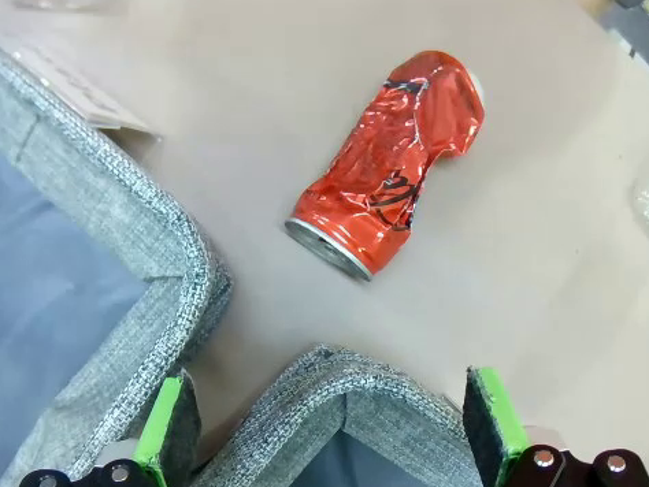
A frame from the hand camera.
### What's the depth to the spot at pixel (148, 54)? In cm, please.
26.8

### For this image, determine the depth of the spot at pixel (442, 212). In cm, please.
27.9

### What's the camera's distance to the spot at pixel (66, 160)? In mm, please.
217

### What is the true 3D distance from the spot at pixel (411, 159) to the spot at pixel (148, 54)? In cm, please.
16.7

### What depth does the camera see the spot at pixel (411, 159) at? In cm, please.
23.5

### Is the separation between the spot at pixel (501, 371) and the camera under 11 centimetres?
no

